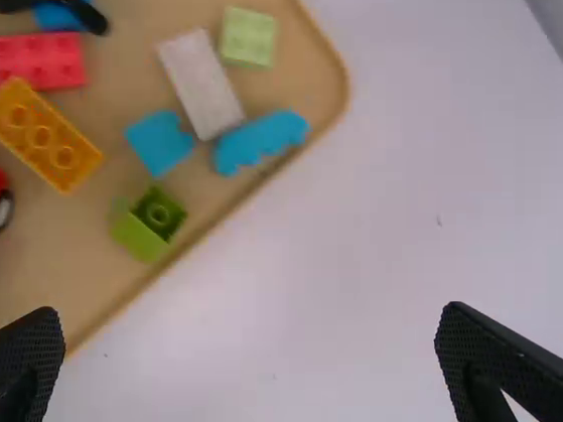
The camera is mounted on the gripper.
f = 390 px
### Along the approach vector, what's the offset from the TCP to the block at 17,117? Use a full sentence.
For the fingertips to be even with the block at 17,117, the arm must advance 5.5 inches.

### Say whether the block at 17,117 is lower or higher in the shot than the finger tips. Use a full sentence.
In the shot, the block at 17,117 appears higher than the finger tips.

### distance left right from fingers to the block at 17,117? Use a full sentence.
Seen from the wrist camera, the block at 17,117 is offset from the fingertips by 5.1 inches to the left.

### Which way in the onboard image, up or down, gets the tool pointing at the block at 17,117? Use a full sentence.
To point straight at the block at 17,117, the robot's hand shifts in its camera picture up.

